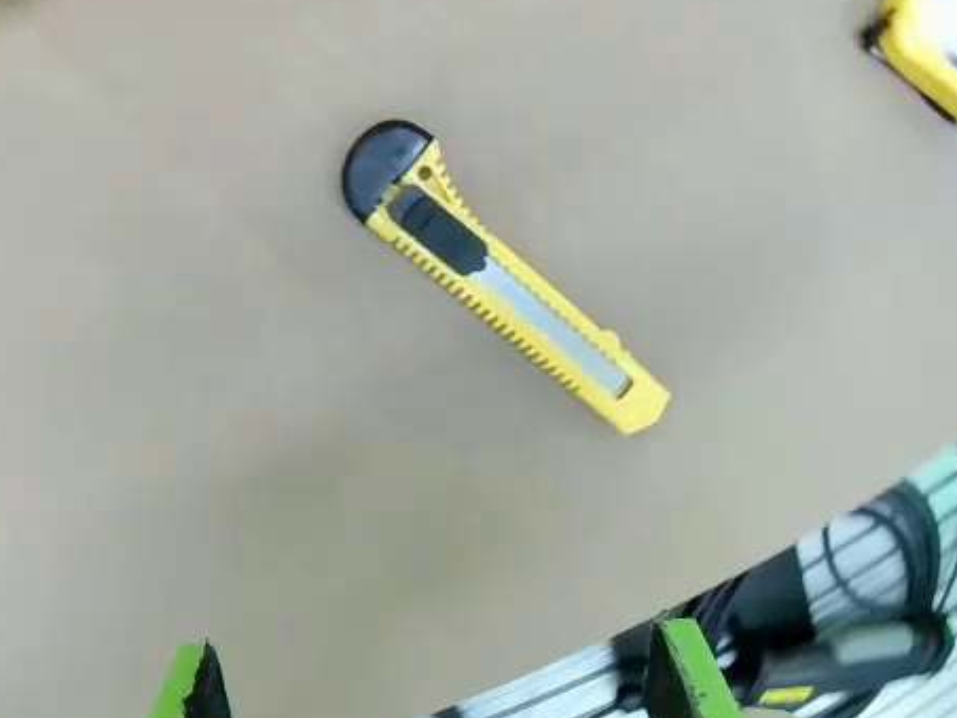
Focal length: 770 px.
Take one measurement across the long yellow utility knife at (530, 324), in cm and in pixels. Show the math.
Physical size ≈ 14.2 cm
Endpoints: (358, 138), (630, 432)
Size in pixels = √((630 − 358)² + (432 − 138)²) = 401 px
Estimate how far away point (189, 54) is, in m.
0.239
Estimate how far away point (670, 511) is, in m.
0.292
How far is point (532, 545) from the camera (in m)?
0.292
